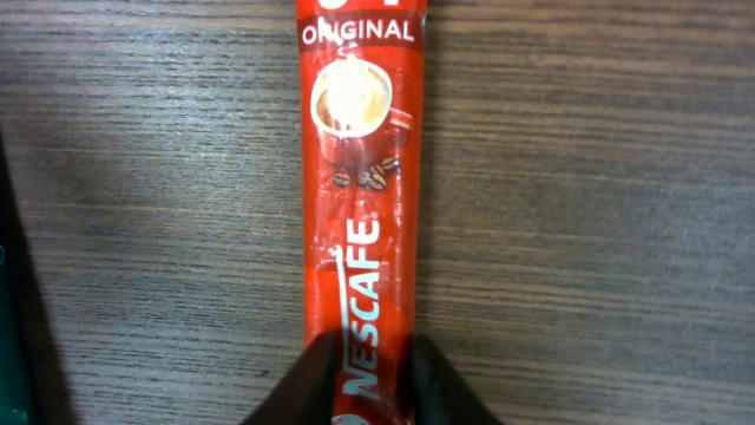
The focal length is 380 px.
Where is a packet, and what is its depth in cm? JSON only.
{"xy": [360, 34], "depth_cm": 8.2}
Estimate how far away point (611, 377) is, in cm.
9.7
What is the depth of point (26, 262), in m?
0.107
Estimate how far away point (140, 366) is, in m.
0.108
